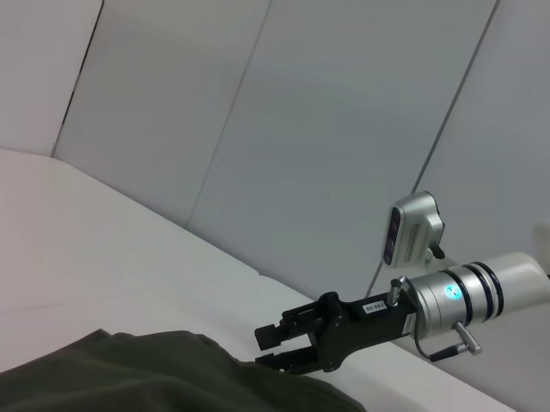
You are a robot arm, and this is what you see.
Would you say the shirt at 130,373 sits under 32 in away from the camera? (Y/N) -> Y
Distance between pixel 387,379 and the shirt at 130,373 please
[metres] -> Approximately 0.375 m
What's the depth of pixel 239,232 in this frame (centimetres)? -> Approximately 101.0 cm
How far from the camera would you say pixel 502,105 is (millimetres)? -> Approximately 806 mm
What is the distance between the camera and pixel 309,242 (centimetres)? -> Approximately 94.4 cm
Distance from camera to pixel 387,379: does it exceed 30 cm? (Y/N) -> Y
